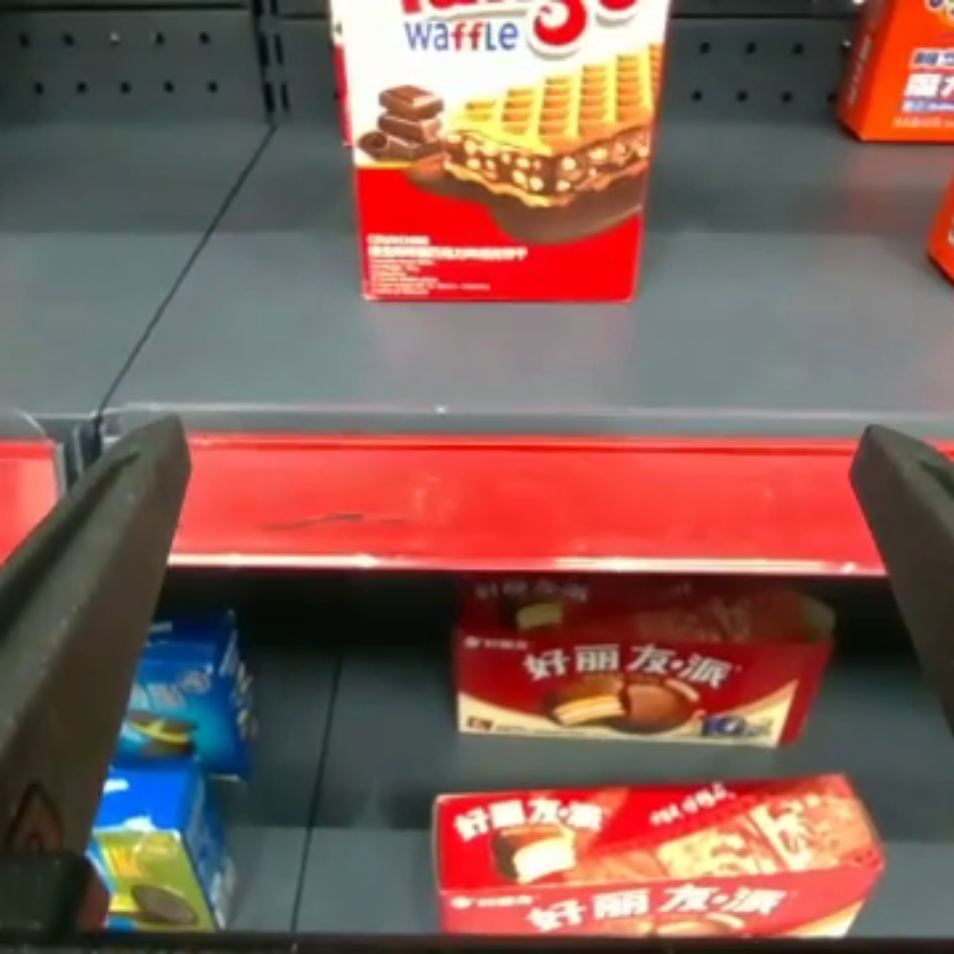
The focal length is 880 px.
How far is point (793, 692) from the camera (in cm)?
60.7
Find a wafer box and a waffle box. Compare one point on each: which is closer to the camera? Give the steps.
Wafer box: pixel (719, 859), depth ≈ 46.0 cm
Waffle box: pixel (502, 88), depth ≈ 27.0 cm
Compare the depths: 27.0 < 46.0
Closer to the camera: waffle box
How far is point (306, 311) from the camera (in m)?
0.308
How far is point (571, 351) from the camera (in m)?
0.285
